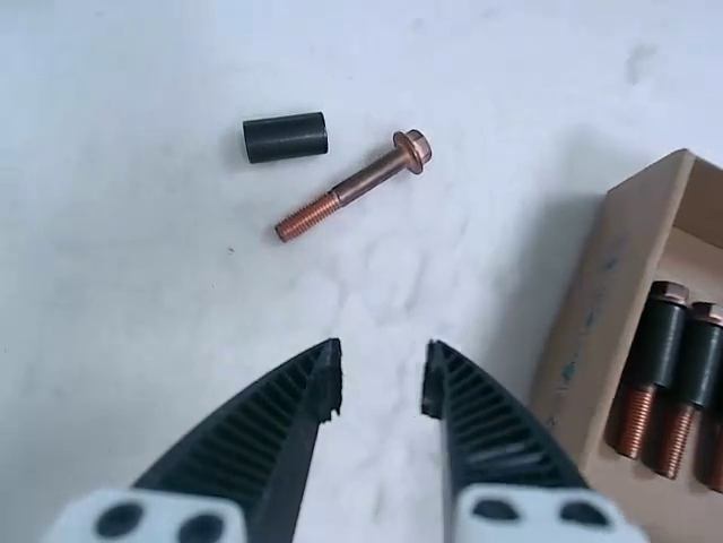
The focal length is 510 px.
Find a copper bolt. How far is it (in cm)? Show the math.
Pixel: (410, 153)
Opposite edges: (302, 234), (425, 139)
Apparent size = √((425 − 302)² + (234 − 139)²) = 155 px
Real size ≈ 6.5 cm
Depth = focal length × real size / apparent size = 510 × 6.5 / 155 = 21.4 cm
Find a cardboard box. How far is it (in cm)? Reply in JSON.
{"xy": [659, 225], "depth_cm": 18.1}
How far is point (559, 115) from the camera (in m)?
0.243
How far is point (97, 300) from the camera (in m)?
0.205
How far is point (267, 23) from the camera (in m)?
0.233
